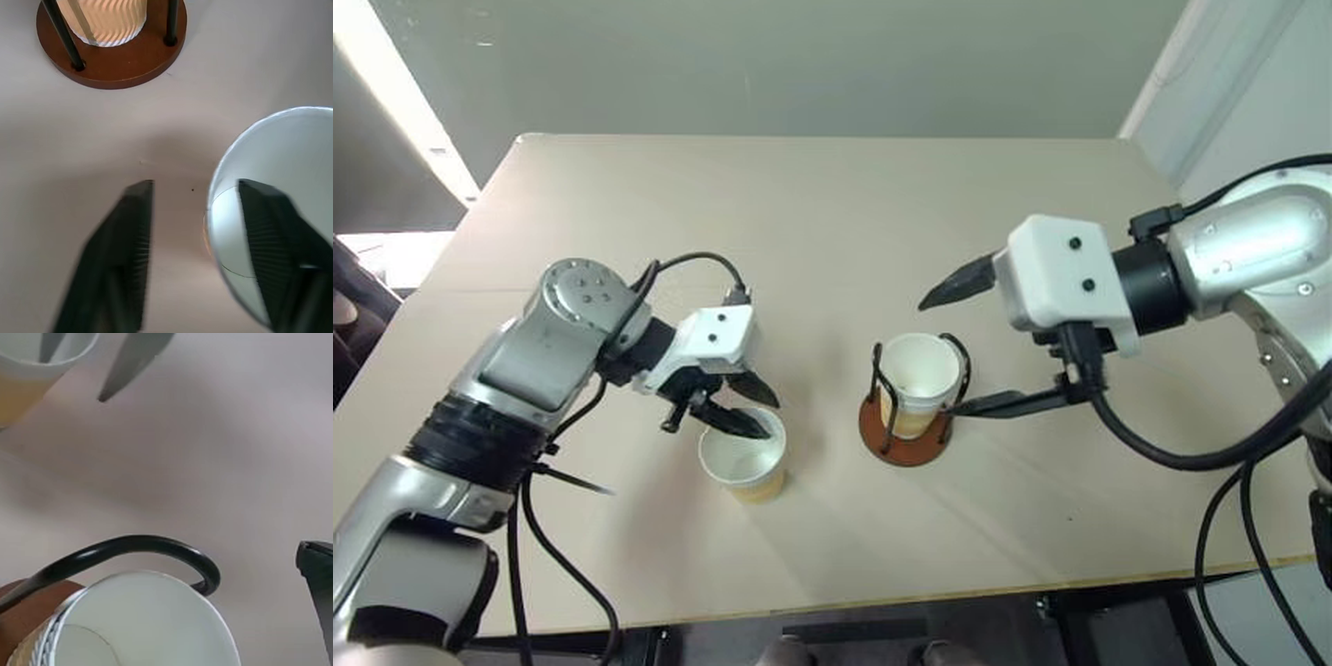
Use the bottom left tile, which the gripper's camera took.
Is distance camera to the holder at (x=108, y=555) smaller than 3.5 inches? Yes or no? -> no
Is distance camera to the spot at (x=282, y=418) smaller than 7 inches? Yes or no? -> no
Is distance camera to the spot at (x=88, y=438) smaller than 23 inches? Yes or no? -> yes
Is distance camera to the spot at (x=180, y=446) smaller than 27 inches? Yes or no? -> yes
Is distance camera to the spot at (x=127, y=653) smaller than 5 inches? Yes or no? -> no
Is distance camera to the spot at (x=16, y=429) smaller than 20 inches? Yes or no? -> yes
